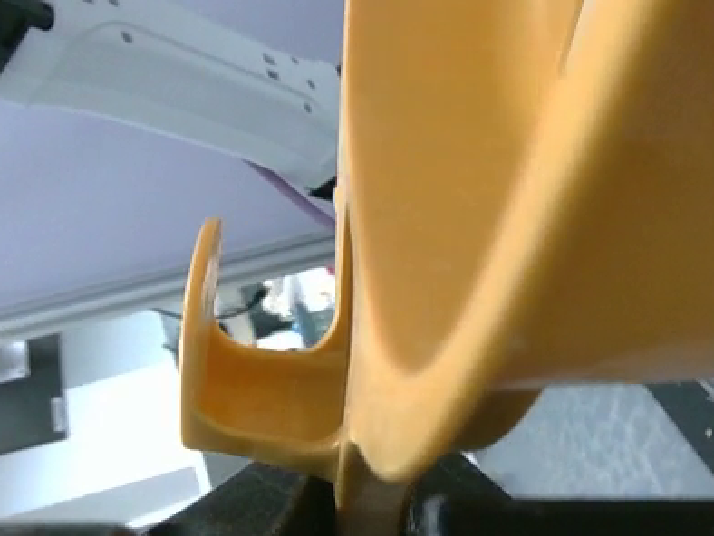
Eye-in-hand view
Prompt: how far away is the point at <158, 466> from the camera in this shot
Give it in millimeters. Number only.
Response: 3117

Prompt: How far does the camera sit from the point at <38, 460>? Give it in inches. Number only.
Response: 125.5

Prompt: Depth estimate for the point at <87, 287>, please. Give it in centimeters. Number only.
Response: 86.0

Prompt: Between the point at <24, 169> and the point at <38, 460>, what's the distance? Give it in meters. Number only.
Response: 2.815

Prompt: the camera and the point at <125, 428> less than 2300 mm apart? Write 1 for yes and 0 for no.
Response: 0

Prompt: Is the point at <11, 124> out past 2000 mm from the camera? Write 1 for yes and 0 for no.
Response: 0

